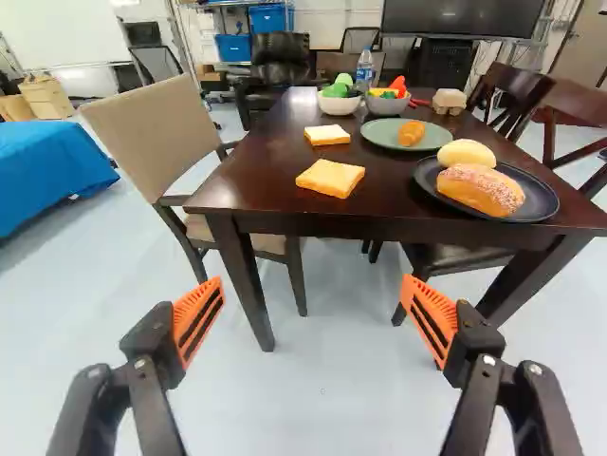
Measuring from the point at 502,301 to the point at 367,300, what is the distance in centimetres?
56.8

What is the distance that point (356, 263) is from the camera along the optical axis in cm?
122.7

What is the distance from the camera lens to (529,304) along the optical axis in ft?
3.394

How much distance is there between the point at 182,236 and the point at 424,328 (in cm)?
84.5

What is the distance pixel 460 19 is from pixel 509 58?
48.85 inches

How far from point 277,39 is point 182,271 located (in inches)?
111.38

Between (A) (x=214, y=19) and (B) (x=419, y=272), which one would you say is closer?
(B) (x=419, y=272)

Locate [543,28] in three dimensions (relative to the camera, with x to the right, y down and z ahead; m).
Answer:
(3.265, -2.929, 2.965)

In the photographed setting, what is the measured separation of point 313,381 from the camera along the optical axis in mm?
819

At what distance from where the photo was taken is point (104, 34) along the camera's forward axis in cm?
335.3

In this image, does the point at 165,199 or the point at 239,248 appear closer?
the point at 239,248

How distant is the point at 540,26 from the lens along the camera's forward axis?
9.744 feet

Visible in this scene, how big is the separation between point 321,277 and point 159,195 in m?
0.773

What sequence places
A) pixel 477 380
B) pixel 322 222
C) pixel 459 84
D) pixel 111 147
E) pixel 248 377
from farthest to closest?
1. pixel 459 84
2. pixel 248 377
3. pixel 111 147
4. pixel 322 222
5. pixel 477 380

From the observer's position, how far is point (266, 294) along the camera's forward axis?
1.096 m

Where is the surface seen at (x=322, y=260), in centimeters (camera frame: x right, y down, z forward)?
(6.0, 13.2, 124.3)

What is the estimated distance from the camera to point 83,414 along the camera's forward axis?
3.30 inches

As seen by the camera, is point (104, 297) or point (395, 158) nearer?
point (395, 158)

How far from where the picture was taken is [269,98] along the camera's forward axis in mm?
2499

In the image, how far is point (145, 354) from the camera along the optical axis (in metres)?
0.104

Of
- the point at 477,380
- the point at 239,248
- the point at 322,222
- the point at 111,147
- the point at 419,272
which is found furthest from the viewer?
the point at 419,272

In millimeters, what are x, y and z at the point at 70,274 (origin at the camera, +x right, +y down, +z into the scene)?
(-1336, 208, 1219)

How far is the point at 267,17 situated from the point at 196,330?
3750mm
